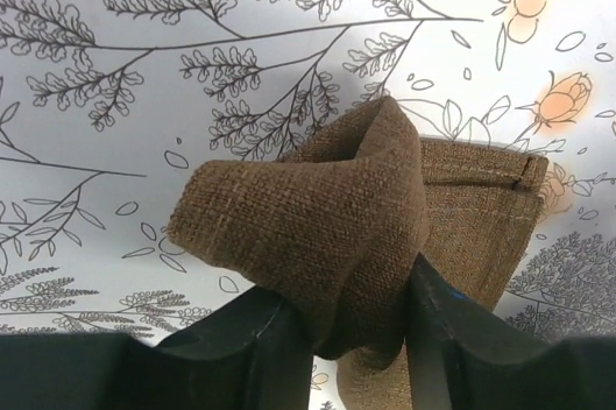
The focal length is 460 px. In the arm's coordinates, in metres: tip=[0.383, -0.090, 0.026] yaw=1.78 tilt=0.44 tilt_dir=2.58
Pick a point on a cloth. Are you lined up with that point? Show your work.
Cloth: pixel (327, 225)
Spot straight below the gripper: (359, 256)
Gap right in the image ≈ -0.016 m
Gap up in the image ≈ 0.035 m
Image right, in the arm's axes = (cos(yaw), sin(yaw)) = (cos(1.78), sin(1.78)) = (-0.208, 0.978)
Image up, in the arm's axes = (-sin(yaw), cos(yaw)) = (-0.978, -0.208)
Move = gap right × image right + gap up × image up = -0.016 × (-0.208, 0.978) + 0.035 × (-0.978, -0.208) = (-0.031, -0.023) m
Target = tip + move = (0.383, -0.090) + (-0.031, -0.023) = (0.352, -0.113) m
Length of the move = √((-0.031)² + (-0.023)²) = 0.039 m
Lined up (within 0.02 m)? 0.039 ≥ 0.02, so no
